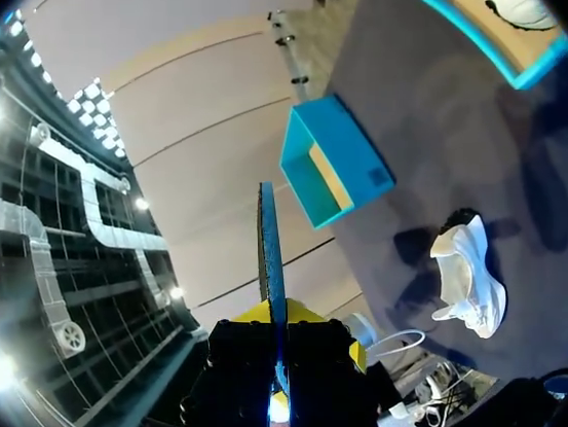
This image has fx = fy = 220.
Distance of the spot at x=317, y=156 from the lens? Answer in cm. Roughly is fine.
I'd estimate 82 cm.
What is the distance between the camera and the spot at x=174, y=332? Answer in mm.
The spot at x=174, y=332 sits about 5436 mm away.
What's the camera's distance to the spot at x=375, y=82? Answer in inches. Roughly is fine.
The camera is 15 in from the spot at x=375, y=82.
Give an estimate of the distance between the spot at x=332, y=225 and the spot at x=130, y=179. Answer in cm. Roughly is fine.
Straight line: 626 cm.
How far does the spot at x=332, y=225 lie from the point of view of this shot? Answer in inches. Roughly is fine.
41 in or so.
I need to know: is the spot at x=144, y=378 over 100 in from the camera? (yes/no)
Yes
